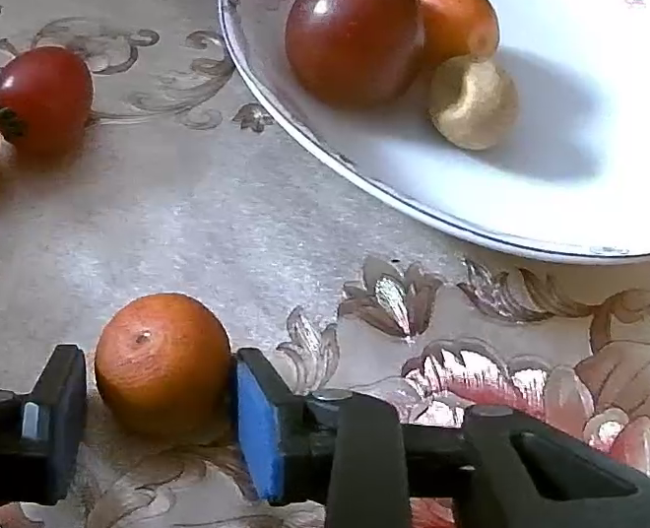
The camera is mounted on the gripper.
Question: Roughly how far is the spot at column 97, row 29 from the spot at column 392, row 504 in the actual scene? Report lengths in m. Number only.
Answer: 0.199

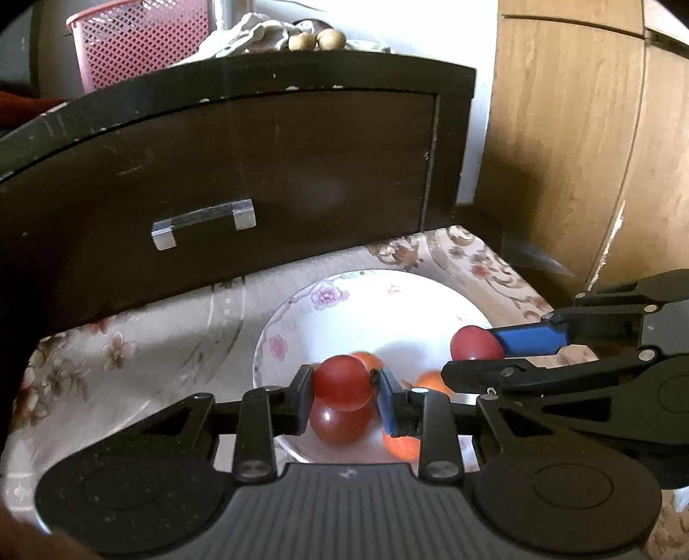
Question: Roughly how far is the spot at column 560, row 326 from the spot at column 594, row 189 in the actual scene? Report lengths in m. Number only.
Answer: 0.565

